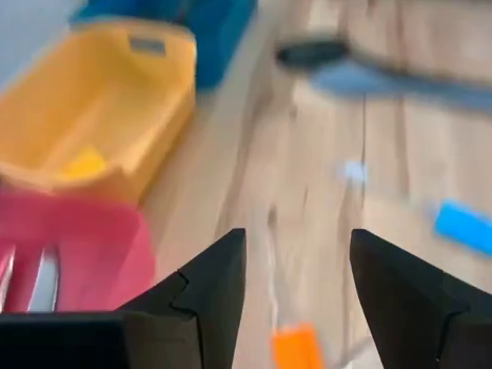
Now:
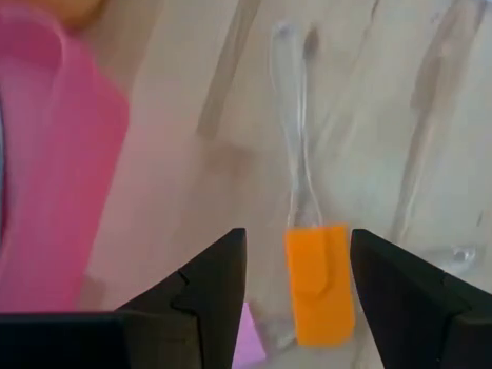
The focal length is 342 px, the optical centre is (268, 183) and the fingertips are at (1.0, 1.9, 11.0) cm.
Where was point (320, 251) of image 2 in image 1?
[299, 347]
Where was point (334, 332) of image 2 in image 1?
out of view
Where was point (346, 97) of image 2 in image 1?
[297, 245]
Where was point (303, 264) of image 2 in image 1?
[288, 358]
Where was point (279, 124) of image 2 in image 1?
[258, 265]
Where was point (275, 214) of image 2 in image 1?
[263, 326]
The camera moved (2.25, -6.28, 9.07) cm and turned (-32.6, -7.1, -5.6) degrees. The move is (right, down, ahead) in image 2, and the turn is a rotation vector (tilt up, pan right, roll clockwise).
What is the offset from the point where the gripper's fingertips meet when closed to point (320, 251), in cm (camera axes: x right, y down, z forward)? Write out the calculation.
Same point in image 1: (299, 347)
Lens distortion: small
With the camera's turn undone = (299, 347) rotated by (32.6, 7.1, 5.6) degrees = (333, 146)
Shift in y = 146 - 251 = -105 px
Pixels from centre = 146 - 183 = -37 px
Depth = (focal length · move down - pixels from centre · move ahead) / shift = (342 · (-6.28) - (-37) · 9.07) / (-105) = (-2147.76 - (-335.59)) / (-105) = -1812.17 / (-105) = 17.3 cm
Right of the camera = (x - centre x) · depth / focal length = (320 - 268) · 17.3 / 342 = 2.6 cm
Down from the camera = (y - centre y) · depth / focal length = (251 - 183) · 17.3 / 342 = 3.4 cm
Offset = (right, down, depth) - fingertips = (2.6, 3.4, 17.3) - (1.0, 1.9, 11.0) = (1.6, 1.5, 6.3) cm
If I closed now, would that point be between the fingertips? no
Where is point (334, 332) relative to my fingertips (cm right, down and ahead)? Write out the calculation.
Same point in image 1: out of view, so can't triangulate
Depth ≈ 17.1 cm
Right of the camera = (x - centre x) · depth / focal length = (334 - 268) · 17.1 / 342 = 3.3 cm
Down from the camera = (y - centre y) · depth / focal length = (332 - 183) · 17.1 / 342 = 7.5 cm
Offset = (right, down, depth) - fingertips = (3.3, 7.5, 17.1) - (1.0, 1.9, 11.0) = (2.3, 5.6, 6.1) cm
If I closed now, would that point be between the fingertips? no
